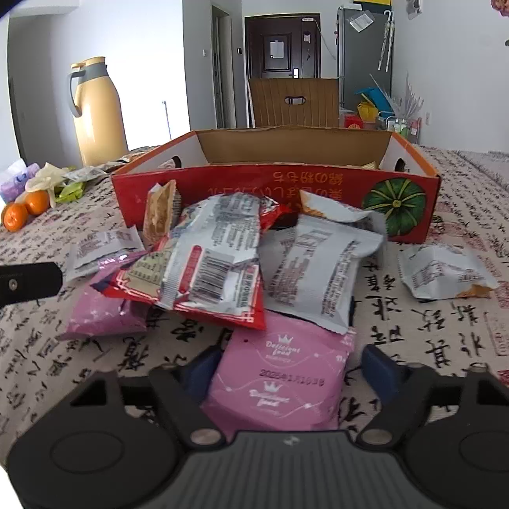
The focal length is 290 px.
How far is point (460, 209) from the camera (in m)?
0.328
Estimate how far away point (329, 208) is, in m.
0.208
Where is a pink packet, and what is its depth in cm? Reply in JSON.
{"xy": [280, 376], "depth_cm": 11.9}
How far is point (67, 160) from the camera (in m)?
2.529
